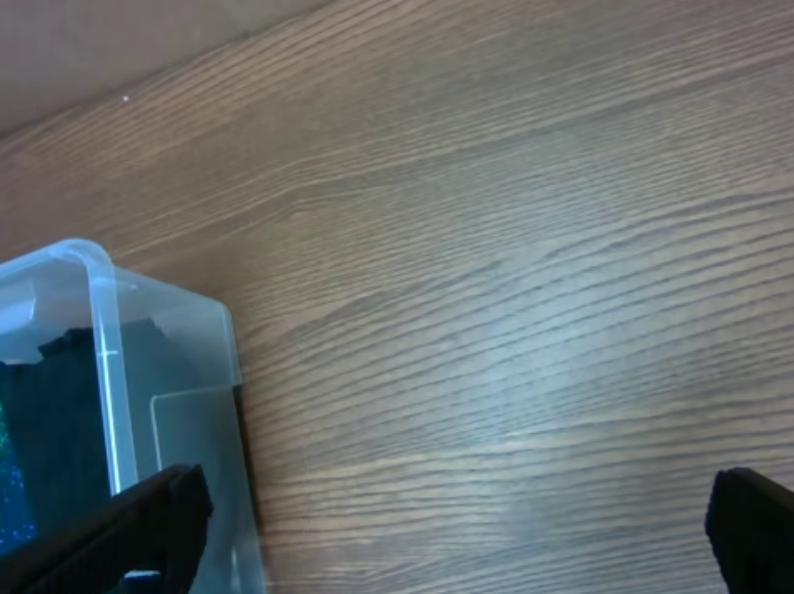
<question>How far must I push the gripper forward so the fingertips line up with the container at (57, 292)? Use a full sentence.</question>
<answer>For the fingertips to be even with the container at (57, 292), the arm must advance 9.7 in.</answer>
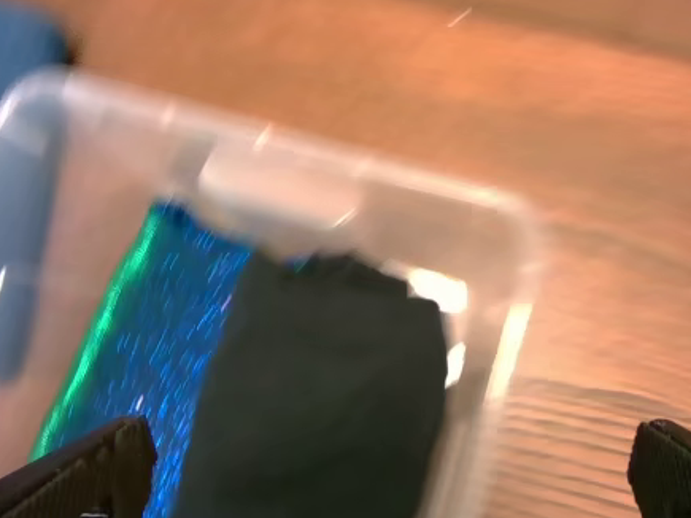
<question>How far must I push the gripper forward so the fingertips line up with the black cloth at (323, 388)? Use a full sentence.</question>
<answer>For the fingertips to be even with the black cloth at (323, 388), the arm must advance 5.4 in.</answer>
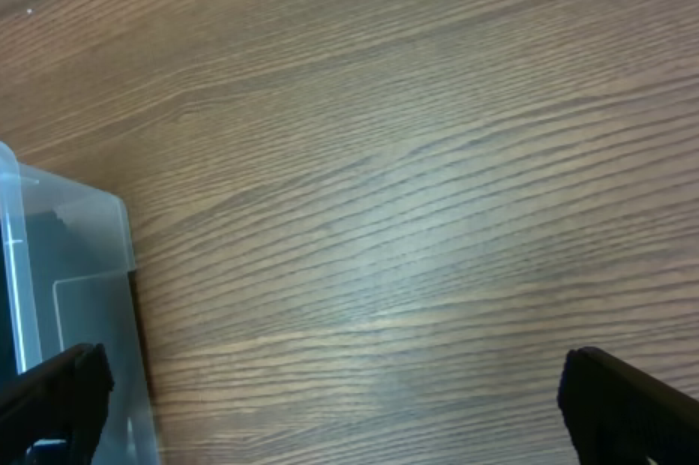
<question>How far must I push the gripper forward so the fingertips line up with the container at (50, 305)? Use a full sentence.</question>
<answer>For the fingertips to be even with the container at (50, 305), the arm must advance 7.1 in.</answer>
